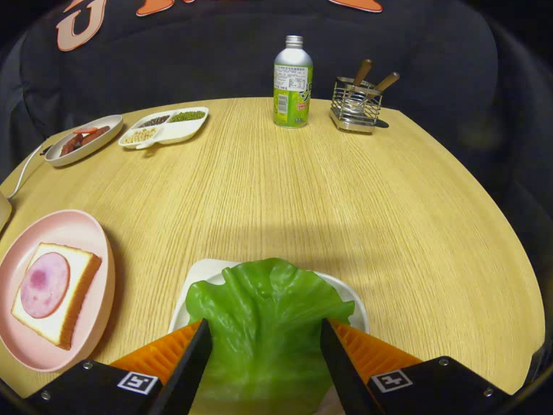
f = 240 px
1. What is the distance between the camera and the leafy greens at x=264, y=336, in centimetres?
Roughly 12.4 cm from the viewpoint.
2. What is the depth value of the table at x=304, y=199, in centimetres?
That's 26.0 cm.
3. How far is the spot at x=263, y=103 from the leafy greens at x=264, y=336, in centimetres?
Straight line: 54.1 cm.
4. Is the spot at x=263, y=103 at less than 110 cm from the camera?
yes
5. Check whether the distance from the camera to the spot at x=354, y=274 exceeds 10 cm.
yes
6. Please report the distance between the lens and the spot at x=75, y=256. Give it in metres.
Close to 0.158 m.
